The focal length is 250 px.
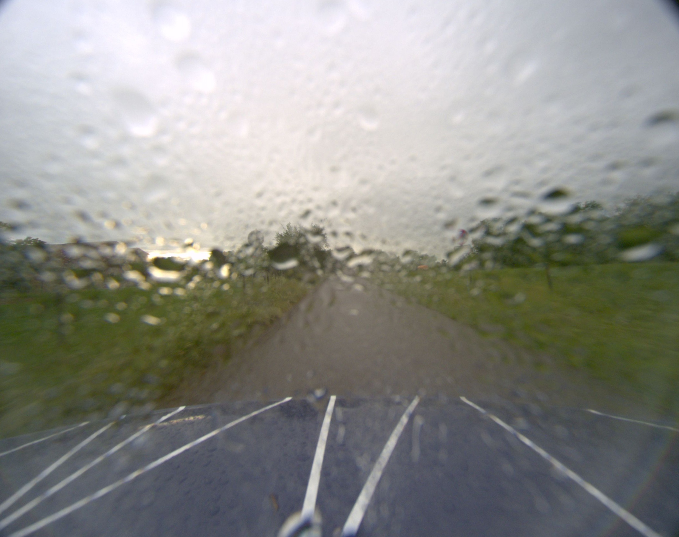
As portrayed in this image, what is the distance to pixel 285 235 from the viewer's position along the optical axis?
30814 millimetres

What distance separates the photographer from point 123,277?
1469 inches

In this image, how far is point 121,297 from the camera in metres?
15.0

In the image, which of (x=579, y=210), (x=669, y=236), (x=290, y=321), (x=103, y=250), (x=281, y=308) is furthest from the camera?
(x=579, y=210)

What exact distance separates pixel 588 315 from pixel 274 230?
28.0m

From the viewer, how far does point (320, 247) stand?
3345 centimetres

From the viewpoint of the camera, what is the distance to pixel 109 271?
37.1 m

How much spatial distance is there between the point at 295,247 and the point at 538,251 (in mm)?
59011

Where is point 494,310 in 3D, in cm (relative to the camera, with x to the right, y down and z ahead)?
(450, 122, 747)

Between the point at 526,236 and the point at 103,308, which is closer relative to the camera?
the point at 103,308

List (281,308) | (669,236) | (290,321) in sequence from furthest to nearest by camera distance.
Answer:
1. (669,236)
2. (281,308)
3. (290,321)

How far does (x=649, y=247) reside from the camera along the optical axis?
5709cm

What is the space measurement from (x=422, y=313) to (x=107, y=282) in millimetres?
47188

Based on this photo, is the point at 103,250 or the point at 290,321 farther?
the point at 103,250

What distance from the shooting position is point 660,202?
6916cm

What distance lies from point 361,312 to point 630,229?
84293 mm

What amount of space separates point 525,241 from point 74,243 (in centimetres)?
8943

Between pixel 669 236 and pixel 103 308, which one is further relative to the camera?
pixel 669 236

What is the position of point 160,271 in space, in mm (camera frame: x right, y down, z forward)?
(-32815, 518, 45218)

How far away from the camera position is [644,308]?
5259mm

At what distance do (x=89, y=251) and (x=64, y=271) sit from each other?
4.34m

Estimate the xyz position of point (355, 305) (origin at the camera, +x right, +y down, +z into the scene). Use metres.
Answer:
(0.68, 1.62, 11.12)

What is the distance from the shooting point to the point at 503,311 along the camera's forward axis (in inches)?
261
